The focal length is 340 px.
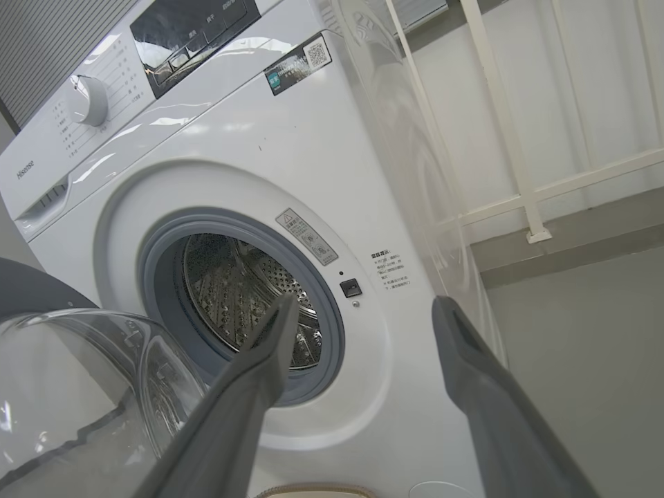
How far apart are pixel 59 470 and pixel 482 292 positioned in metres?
0.654

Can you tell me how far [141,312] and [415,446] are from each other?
44.9cm

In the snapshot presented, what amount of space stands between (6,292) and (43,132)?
0.727ft

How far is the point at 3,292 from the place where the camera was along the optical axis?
1.183 feet

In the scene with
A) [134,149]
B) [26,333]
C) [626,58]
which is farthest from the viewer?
[626,58]

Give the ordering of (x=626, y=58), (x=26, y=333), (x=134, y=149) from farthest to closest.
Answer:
(x=626, y=58) → (x=134, y=149) → (x=26, y=333)

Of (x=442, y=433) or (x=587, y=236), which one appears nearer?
(x=442, y=433)

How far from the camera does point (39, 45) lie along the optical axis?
130.3cm

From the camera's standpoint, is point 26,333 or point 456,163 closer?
point 26,333

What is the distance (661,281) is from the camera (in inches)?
30.20

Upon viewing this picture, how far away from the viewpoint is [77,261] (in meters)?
0.530

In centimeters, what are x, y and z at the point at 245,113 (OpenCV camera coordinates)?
(-8.6, -13.3, 34.3)

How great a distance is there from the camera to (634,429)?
1.702 ft

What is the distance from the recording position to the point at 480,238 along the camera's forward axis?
118.7 cm

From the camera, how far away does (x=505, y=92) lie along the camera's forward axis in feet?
3.220

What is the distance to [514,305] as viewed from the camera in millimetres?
951

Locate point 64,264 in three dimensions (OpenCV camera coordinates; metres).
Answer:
(-0.417, 0.024, 0.549)

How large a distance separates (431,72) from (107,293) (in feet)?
3.298

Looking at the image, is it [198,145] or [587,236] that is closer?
[198,145]

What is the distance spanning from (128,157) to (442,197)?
0.455 metres

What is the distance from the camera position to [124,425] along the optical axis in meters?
0.330

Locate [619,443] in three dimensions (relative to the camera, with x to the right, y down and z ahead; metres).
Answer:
(0.464, 0.315, 0.514)

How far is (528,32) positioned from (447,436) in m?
1.049
